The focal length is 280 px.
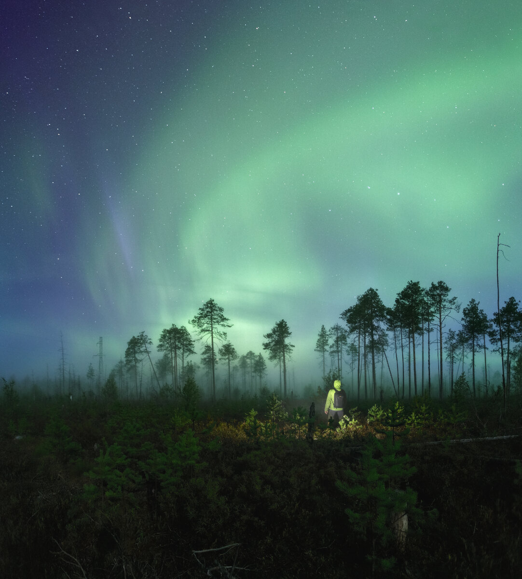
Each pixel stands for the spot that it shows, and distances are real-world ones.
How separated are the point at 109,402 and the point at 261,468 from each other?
70.3 feet

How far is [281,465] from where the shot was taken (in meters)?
8.75

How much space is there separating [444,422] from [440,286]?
54.3ft

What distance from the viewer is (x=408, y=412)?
14.1 meters

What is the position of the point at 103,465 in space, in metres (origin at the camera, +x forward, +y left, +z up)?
(7.02, 3.90, -4.38)

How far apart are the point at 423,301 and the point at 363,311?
216 inches

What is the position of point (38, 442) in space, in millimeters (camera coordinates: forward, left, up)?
(13758, 10826, -7464)

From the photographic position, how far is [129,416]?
14.9 meters

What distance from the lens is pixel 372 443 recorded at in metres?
6.79

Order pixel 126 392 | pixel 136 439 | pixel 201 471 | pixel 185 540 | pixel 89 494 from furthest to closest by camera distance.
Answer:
pixel 126 392 → pixel 136 439 → pixel 201 471 → pixel 89 494 → pixel 185 540

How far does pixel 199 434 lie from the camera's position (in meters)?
13.2

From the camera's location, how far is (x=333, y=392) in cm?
1448

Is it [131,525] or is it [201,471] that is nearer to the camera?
[131,525]

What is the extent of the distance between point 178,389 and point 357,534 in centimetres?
1911

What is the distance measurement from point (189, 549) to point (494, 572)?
516 cm

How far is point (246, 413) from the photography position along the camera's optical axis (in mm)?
18469

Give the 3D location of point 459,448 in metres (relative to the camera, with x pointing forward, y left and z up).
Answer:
(9.27, -6.50, -5.20)

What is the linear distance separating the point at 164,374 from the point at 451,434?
6468 centimetres

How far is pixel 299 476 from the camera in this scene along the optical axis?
793 centimetres

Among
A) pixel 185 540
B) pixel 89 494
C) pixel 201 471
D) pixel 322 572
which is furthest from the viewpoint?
pixel 201 471

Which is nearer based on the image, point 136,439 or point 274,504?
point 274,504

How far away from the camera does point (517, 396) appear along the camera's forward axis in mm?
18094
